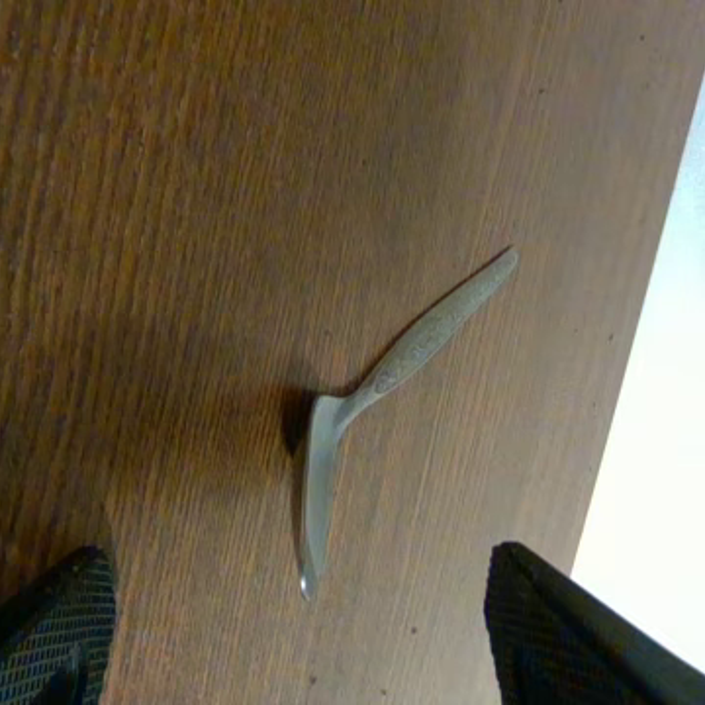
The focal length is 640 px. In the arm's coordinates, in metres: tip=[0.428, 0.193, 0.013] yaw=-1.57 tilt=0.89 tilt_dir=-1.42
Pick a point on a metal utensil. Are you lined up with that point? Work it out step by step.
Metal utensil: at (333, 412)
Where the gripper would land if lowered vertically: (183, 514)
Gap right in the image ~ 0.040 m
Gap up in the image ~ 0.007 m
Image right, in the arm's axes = (cos(yaw), sin(yaw)) = (cos(-1.57), sin(-1.57)) = (0.001, -1.000)
Image up, in the arm's axes = (-sin(yaw), cos(yaw)) = (1.000, 0.001)
Move = gap right * image right + gap up * image up = 0.040 * (0.001, -1.000) + 0.007 * (1.000, 0.001) = (0.007, -0.040) m
New position = tip + move = (0.428, 0.193) + (0.007, -0.040) = (0.435, 0.153) m
Distance to move = sqrt(0.007**2 + (-0.040)**2) = 0.041 m
Lined up (within 0.02 m)? 0.041 >= 0.02, so no
